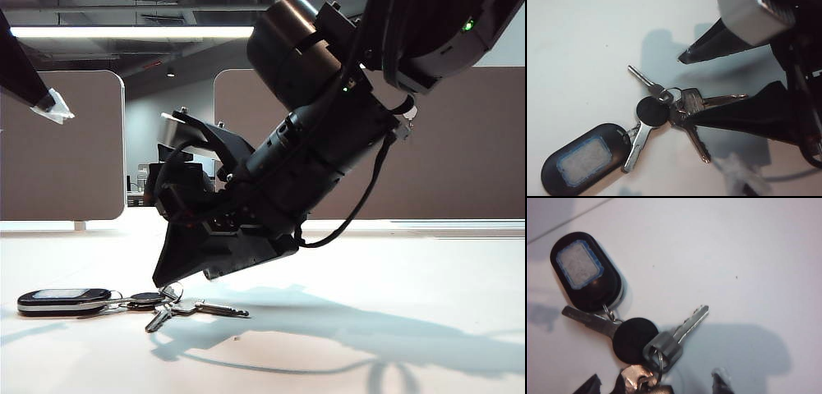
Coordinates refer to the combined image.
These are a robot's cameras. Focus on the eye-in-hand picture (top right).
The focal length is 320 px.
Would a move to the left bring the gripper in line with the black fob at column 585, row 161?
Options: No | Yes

Yes

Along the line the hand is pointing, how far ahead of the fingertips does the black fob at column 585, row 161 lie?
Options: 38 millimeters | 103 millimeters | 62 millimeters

103 millimeters

